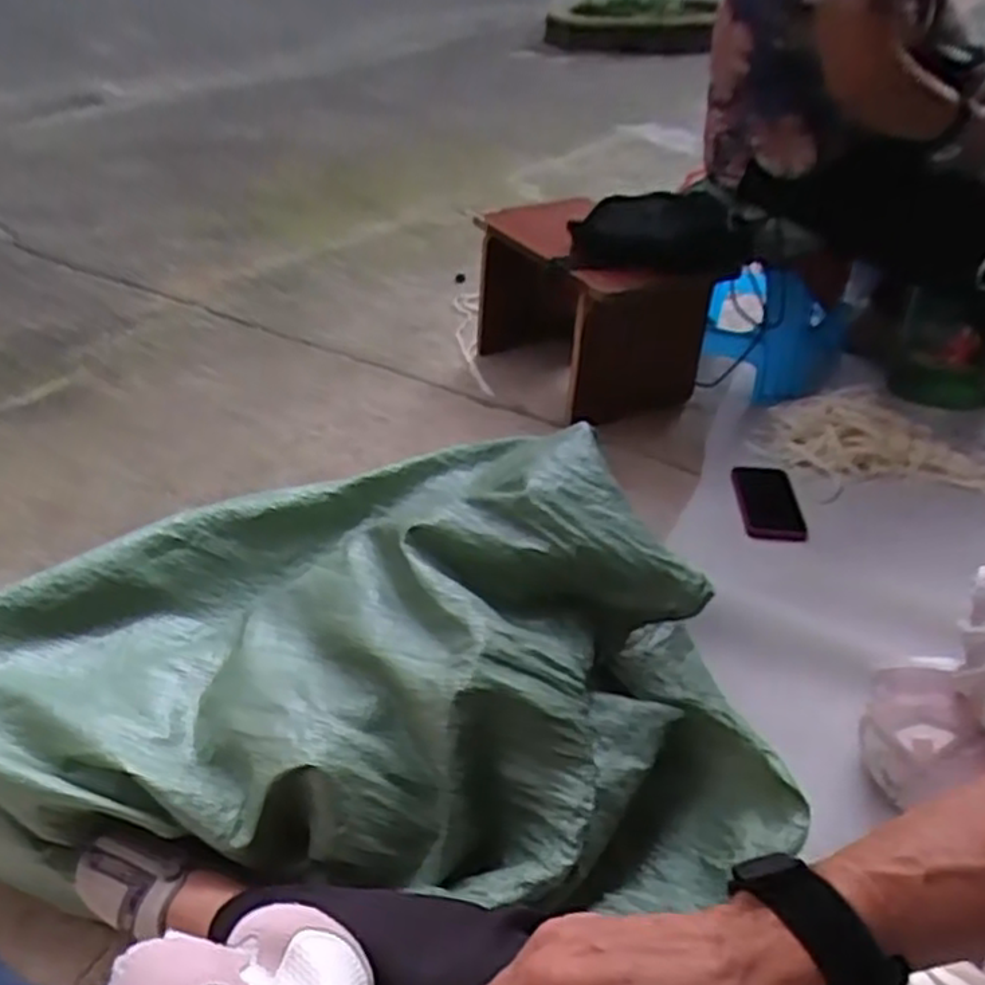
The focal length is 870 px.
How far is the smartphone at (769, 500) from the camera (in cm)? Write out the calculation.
Opposite edges: (732, 469), (806, 540)
True span across the line of sight ≈ 15.0 cm
Span in pixels = √((806 - 732)² + (540 - 469)²) = 103 px
Depth = focal length · true span / span in pixels = 870 · 15.0 / 103 = 126.7 cm
